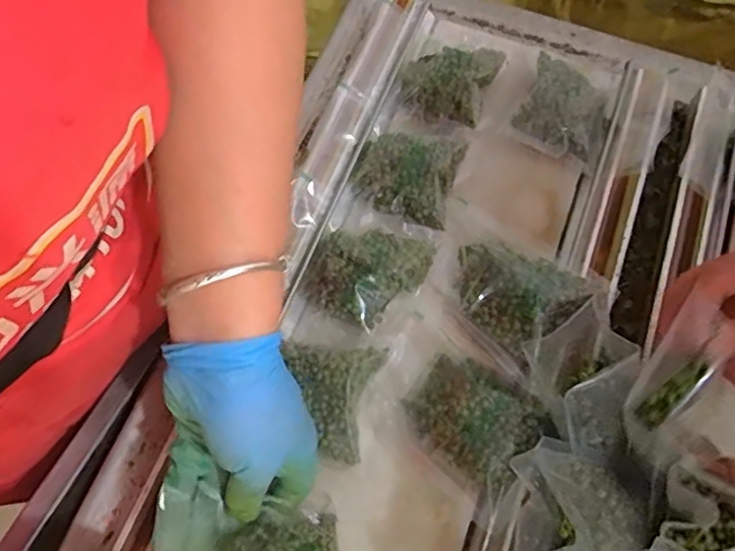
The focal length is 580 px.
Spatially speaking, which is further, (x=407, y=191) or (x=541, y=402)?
(x=407, y=191)

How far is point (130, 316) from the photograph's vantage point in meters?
0.367

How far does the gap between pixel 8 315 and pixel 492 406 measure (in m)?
0.272

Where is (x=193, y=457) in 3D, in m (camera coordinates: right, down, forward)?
(-0.100, 0.104, 0.335)

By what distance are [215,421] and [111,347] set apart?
0.384 feet

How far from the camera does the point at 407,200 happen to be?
1.453ft

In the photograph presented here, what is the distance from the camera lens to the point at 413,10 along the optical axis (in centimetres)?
52.4

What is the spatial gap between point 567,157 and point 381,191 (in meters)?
0.155

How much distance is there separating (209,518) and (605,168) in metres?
0.389

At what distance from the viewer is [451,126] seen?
18.64 inches

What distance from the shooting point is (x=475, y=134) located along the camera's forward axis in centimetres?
46.7

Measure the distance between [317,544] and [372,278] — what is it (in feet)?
0.567

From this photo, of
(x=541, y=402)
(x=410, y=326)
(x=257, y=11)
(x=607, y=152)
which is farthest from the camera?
(x=607, y=152)

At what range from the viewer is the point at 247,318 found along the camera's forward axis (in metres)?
0.294

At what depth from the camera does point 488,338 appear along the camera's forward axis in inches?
16.01

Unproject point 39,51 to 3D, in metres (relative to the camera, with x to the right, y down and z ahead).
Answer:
(-0.091, -0.062, 0.162)

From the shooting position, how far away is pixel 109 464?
41.3 centimetres

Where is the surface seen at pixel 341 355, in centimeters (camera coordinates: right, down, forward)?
(-1.7, 5.4, 39.5)

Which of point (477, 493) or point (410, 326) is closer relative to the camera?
point (477, 493)

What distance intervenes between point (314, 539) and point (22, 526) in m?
0.203

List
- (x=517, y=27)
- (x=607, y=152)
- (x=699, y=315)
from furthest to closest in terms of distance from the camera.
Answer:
1. (x=517, y=27)
2. (x=607, y=152)
3. (x=699, y=315)

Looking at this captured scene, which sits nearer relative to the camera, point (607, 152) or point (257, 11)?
point (257, 11)

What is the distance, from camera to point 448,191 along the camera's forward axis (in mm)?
461
